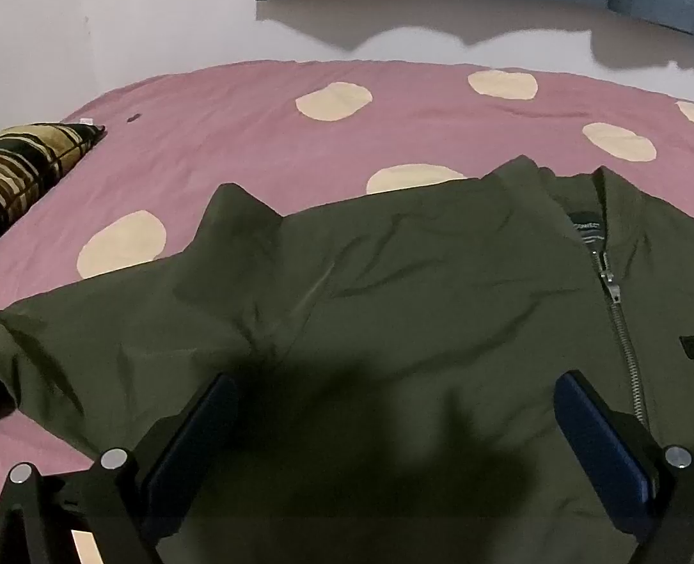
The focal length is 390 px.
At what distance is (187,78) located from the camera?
0.633 metres

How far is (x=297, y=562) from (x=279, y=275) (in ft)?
0.609

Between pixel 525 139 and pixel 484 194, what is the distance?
0.157m

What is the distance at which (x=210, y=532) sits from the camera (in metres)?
0.152

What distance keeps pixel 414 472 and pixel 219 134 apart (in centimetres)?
44.7

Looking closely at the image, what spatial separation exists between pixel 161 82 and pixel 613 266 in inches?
32.07

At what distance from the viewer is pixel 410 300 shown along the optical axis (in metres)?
0.249

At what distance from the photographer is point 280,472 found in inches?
7.00

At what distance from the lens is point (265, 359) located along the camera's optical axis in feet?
0.697

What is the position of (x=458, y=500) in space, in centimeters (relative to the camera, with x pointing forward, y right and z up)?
(16.1, 5.0, -10.5)

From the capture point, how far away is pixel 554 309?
0.232 meters

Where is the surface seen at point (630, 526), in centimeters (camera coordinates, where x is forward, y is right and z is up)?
(5.1, 5.4, -5.0)

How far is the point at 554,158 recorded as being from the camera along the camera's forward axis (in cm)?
36.8

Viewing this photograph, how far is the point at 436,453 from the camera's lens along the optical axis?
17.9 cm

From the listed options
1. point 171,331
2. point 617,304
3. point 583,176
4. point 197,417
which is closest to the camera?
point 197,417

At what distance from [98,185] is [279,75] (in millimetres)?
338

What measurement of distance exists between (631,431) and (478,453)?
0.401 ft

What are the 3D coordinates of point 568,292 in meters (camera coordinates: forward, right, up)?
(0.240, 0.152, -0.009)

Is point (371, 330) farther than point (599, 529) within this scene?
Yes

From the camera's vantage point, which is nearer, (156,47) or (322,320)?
(322,320)

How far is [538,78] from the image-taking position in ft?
1.606

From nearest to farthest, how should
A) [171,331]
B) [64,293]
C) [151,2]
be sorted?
[171,331]
[64,293]
[151,2]

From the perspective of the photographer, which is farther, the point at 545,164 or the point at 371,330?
the point at 545,164
